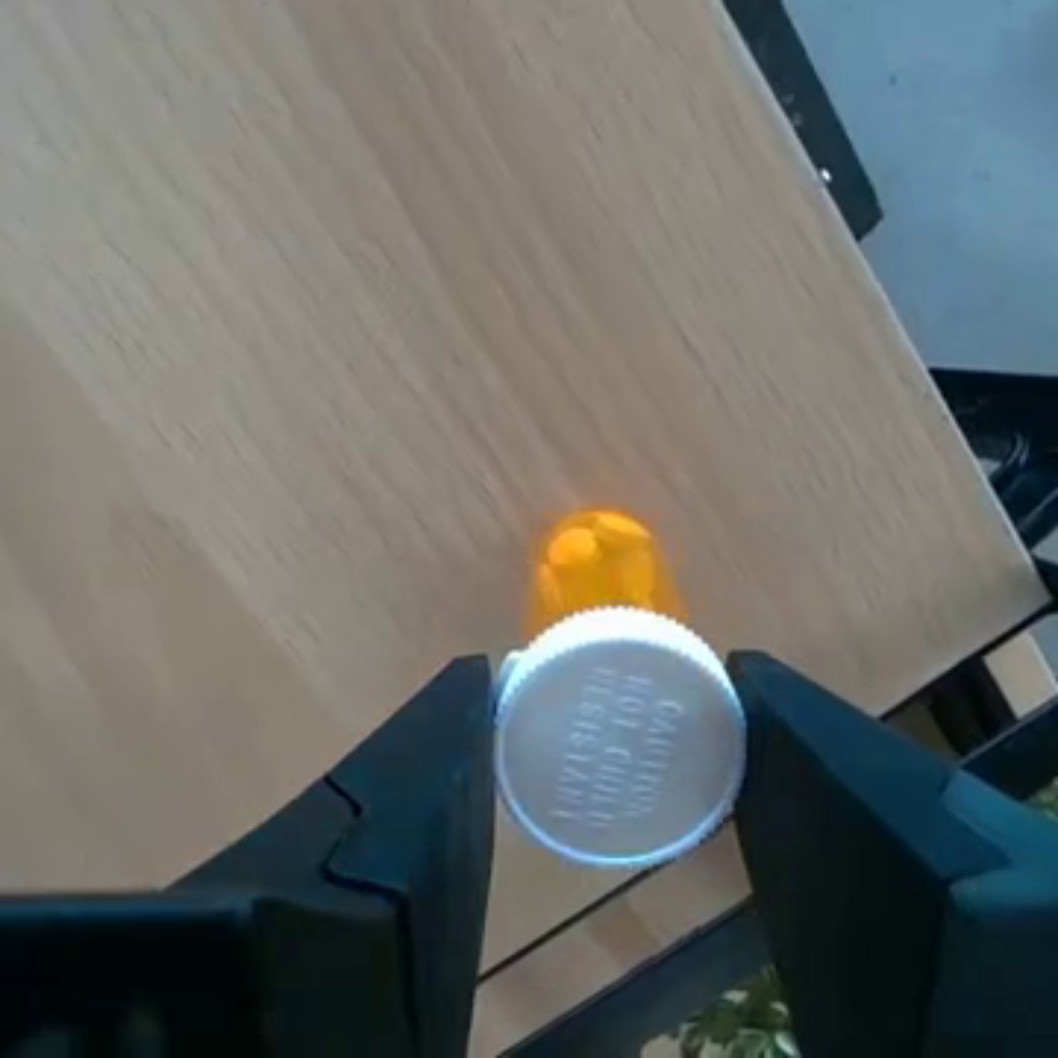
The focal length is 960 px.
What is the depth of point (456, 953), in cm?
7.8
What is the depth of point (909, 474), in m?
0.16
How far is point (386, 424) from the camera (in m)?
0.15
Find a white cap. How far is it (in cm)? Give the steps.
Position in the image: (618, 753)
Endpoints: (620, 609), (620, 865)
Size in the image = 865 - 609 = 256 px
Actual size ~ 2.7 cm
Depth = focal length * actual size / size in the image = 960 * 2.7 / 256 = 10.1 cm
